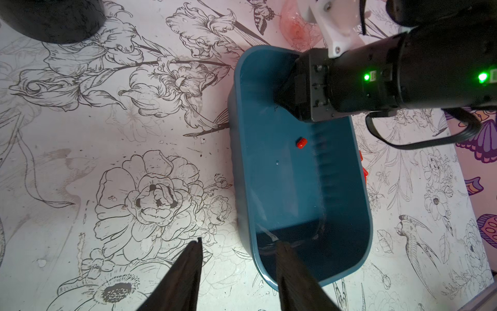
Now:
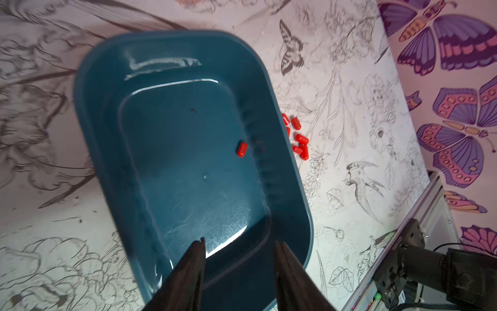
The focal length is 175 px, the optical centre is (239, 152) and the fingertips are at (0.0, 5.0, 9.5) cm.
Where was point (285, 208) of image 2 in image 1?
[344, 213]
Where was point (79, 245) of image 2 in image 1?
[195, 171]
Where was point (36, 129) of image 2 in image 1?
[197, 89]
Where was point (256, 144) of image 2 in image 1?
[322, 149]
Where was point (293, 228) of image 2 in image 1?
[351, 235]
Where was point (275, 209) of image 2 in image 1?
[330, 215]
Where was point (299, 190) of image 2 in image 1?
[364, 199]
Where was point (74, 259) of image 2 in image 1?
[189, 179]
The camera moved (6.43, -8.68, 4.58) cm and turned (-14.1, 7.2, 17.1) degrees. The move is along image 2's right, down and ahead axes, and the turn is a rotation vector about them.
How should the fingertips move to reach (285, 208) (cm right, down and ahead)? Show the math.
Match in image 1: (344, 213)
Lens distortion: small
Without the rotation = (344, 213) rotated by (14.1, -7.2, -17.1) degrees = (319, 139)
Disparity in y = 139 - 208 = -69 px
Pixels from centre = 139 - 152 = -13 px
Depth = (focal length * move down - pixels from centre * move ahead) / disparity = (175 * (-8.68) - (-13) * 4.58) / (-69) = (-1519 - (-59.54)) / (-69) = -1459.46 / (-69) = 21.2 cm
Right of the camera ~ 5.5 cm
Down from the camera ~ 6.3 cm
Offset = (right, down, depth) - fingertips = (5.5, 6.3, 21.2) - (0.0, 5.0, 9.5) = (5.5, 1.3, 11.7) cm
Between the fingers? no
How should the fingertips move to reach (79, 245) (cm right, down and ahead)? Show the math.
Match in image 1: (195, 171)
Lens distortion: small
Without the rotation = (195, 171) rotated by (14.1, -7.2, -17.1) degrees = (173, 144)
Disparity in y = 144 - 245 = -101 px
Pixels from centre = 144 - 152 = -8 px
Depth = (focal length * move down - pixels from centre * move ahead) / disparity = (175 * (-8.68) - (-8) * 4.58) / (-101) = (-1519 - (-36.64)) / (-101) = -1482.36 / (-101) = 14.7 cm
Right of the camera ~ -13.6 cm
Down from the camera ~ 7.3 cm
Offset = (right, down, depth) - fingertips = (-13.6, 7.3, 14.7) - (0.0, 5.0, 9.5) = (-13.6, 2.3, 5.2) cm
Between the fingers? no
